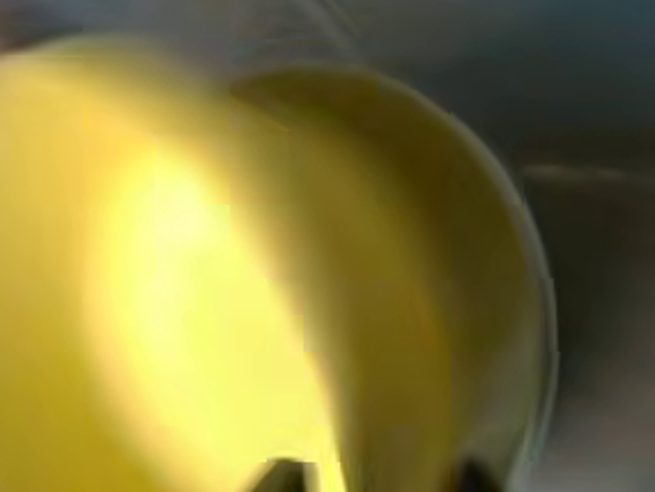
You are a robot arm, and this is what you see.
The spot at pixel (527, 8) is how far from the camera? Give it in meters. about 0.209 meters
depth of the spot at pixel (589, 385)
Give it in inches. about 7.3 inches
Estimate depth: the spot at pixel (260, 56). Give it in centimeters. about 25.5 centimeters
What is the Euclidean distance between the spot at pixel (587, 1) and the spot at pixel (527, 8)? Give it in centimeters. about 1.7 centimeters
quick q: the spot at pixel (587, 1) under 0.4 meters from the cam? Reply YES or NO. YES
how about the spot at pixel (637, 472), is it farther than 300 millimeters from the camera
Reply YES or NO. NO
